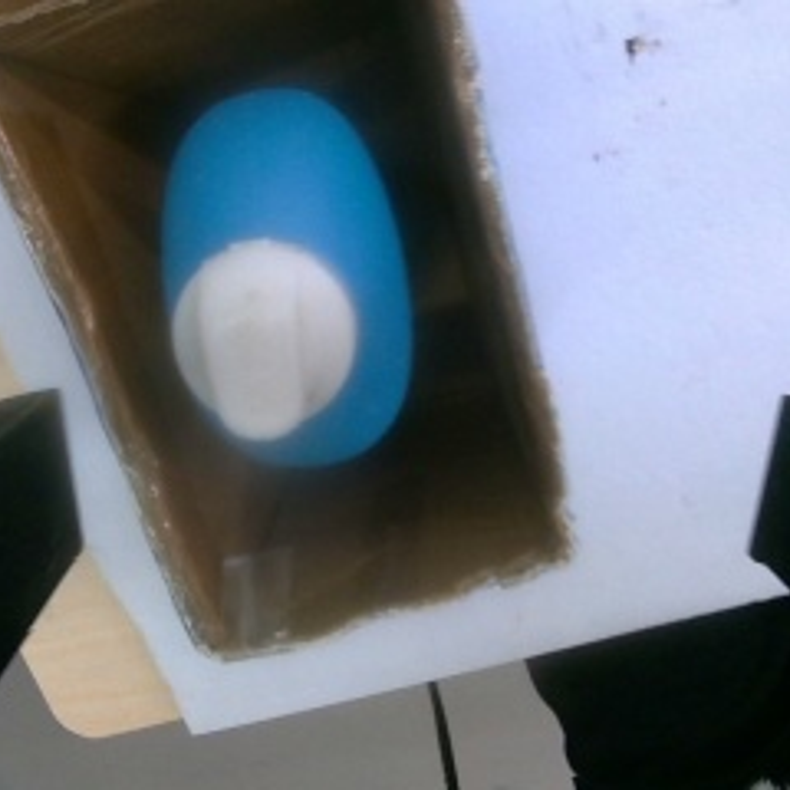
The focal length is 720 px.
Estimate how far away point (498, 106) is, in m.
0.291
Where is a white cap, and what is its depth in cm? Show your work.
Pixel: (264, 337)
Endpoints: (199, 268), (331, 400)
Size in pixels = √((331 − 199)² + (400 − 268)²) = 187 px
Physical size ≈ 3.2 cm
Distance = focal length × physical size ÷ size in pixels = 720 × 3.2 ÷ 187 = 12.3 cm
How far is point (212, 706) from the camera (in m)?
0.385
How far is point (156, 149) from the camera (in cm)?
23.8
